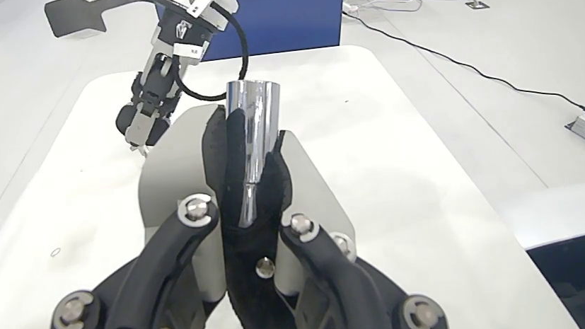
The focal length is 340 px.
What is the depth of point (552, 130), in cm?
133.0
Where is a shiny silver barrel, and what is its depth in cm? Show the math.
Position in the image: (255, 97)
Edges: (253, 81), (253, 222)
Apparent size = 222 - 81 = 141 px
Real size ≈ 5.0 cm
Depth = focal length × real size / apparent size = 340 × 5.0 / 141 = 12.1 cm
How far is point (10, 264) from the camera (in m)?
0.348
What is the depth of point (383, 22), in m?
2.219
